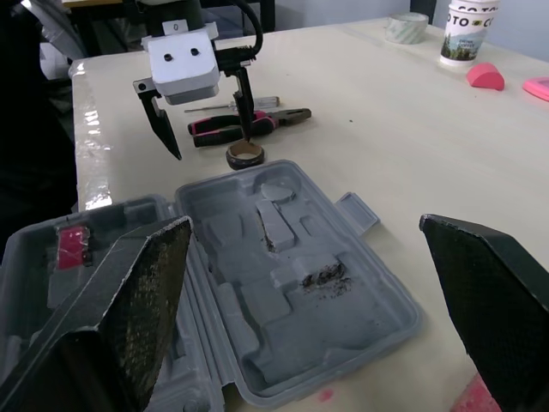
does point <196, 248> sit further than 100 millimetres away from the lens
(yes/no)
yes
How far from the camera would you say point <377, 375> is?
200 millimetres
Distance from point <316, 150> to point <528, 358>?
339 millimetres
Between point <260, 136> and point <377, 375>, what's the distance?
292 millimetres
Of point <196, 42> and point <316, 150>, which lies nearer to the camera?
point <196, 42>
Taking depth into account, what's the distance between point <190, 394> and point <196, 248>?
102 millimetres
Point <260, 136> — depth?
410 millimetres
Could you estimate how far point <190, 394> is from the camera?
185 millimetres
